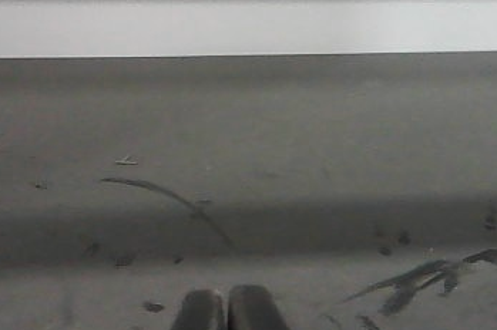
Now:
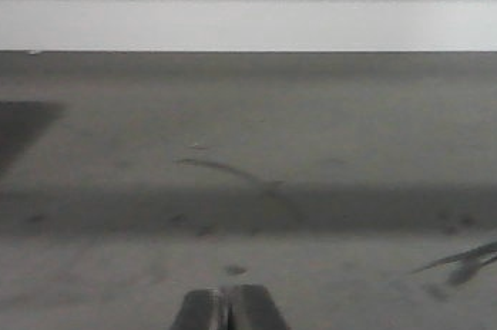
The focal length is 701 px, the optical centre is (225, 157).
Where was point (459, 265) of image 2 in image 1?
[394, 290]
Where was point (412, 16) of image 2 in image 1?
[351, 17]
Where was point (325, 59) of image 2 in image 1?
[263, 63]
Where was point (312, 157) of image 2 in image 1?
[244, 171]
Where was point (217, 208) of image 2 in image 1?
[138, 234]
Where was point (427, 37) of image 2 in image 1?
[367, 39]
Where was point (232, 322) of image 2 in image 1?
on the gripper
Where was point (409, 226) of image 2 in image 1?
[343, 248]
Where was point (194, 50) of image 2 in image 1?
[127, 56]
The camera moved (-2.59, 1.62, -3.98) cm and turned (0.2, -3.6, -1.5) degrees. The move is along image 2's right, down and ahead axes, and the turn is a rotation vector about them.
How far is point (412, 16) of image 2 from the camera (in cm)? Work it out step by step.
Match in image 1: (351, 17)
Lens distortion: small
Without the rotation = (351, 17) rotated by (-0.2, 3.6, 1.5) degrees = (401, 22)
Disparity in x = 401 − 412 = -11 px
Pixels from centre = 401 − 225 = 176 px
Depth = (focal length × move right − pixels from centre × move ahead) / disparity = (701 × (-2.59) − 176 × (-3.98)) / (-11) = (-1815.59 − (-700.48)) / (-11) = -1115.11 / (-11) = 101.4 cm
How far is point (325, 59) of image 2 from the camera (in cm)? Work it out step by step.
Match in image 1: (263, 63)
Lens distortion: small
Without the rotation = (263, 63) rotated by (-0.2, 3.6, 1.5) degrees = (310, 67)
Disparity in x = 310 − 325 = -15 px
Pixels from centre = 310 − 225 = 85 px
Depth = (focal length × move right − pixels from centre × move ahead) / disparity = (701 × (-2.59) − 85 × (-3.98)) / (-15) = (-1815.59 − (-338.3)) / (-15) = -1477.29 / (-15) = 98.5 cm
